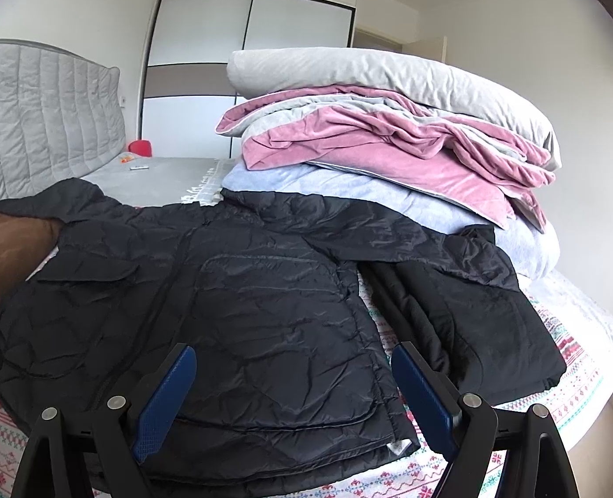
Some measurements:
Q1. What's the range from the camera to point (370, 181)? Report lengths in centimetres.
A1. 63 centimetres

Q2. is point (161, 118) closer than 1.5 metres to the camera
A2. no

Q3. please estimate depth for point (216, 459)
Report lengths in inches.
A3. 6 inches

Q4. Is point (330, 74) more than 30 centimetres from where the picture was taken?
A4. yes

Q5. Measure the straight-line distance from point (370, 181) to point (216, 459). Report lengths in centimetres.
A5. 62 centimetres

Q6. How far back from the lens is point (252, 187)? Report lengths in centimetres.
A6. 64 centimetres

